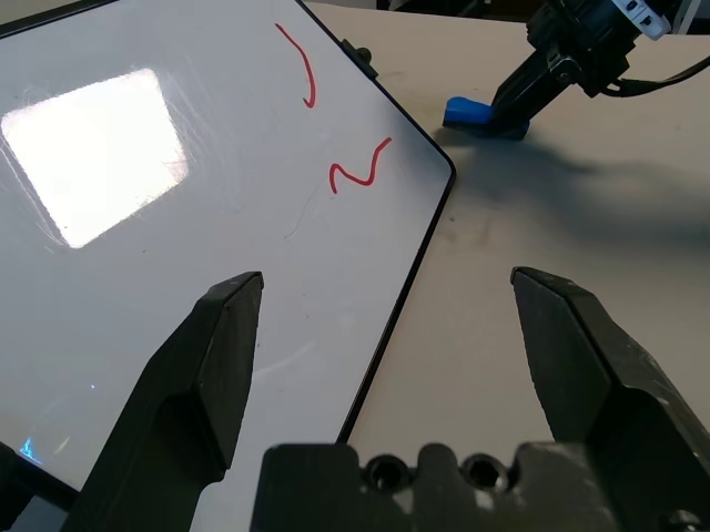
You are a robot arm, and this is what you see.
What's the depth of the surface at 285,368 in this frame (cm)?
Roughly 17.6 centimeters.
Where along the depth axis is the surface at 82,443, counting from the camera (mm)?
Roughly 124 millimeters.
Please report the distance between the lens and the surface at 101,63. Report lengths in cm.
Roughly 17.8 centimeters.
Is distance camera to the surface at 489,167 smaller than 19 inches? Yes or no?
Yes.
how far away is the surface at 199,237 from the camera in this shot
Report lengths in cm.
Roughly 17.5 centimeters.
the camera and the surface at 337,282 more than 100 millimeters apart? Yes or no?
Yes.
